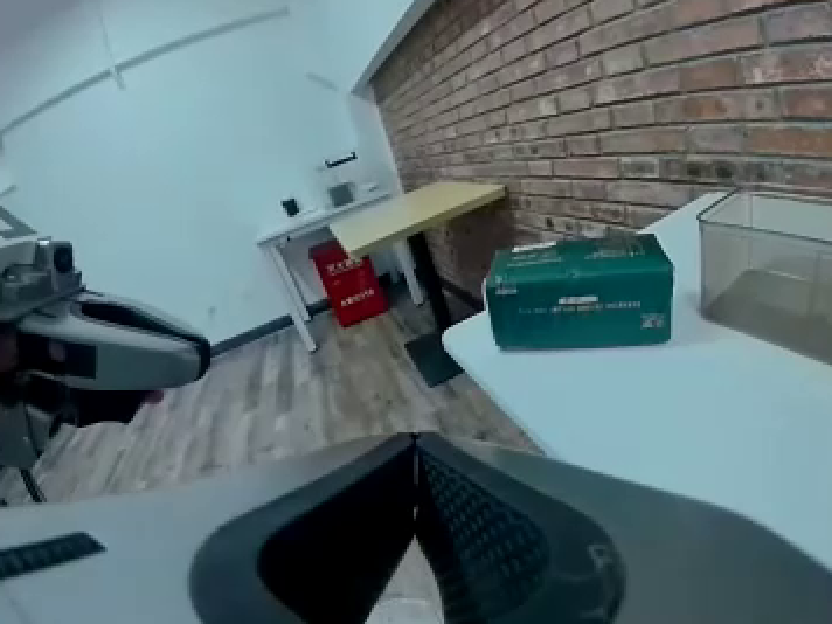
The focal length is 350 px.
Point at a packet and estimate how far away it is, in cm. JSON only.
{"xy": [580, 295], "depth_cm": 28.5}
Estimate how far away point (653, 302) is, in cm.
26.4
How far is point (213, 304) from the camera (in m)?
2.295
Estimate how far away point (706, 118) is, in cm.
51.8
